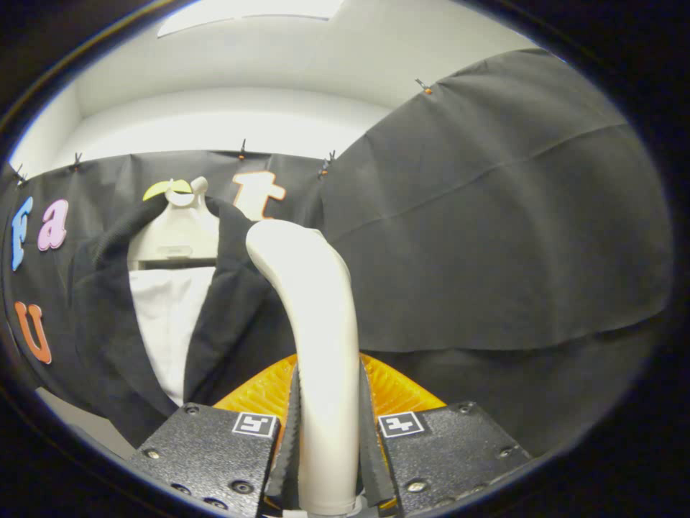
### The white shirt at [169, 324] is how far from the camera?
Roughly 19 centimeters

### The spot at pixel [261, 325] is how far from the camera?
Roughly 22 centimeters

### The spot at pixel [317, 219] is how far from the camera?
Roughly 91 centimeters

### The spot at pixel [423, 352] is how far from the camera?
Roughly 47 centimeters

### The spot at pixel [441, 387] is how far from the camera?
Roughly 41 centimeters

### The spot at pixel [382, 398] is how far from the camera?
Roughly 8 centimeters

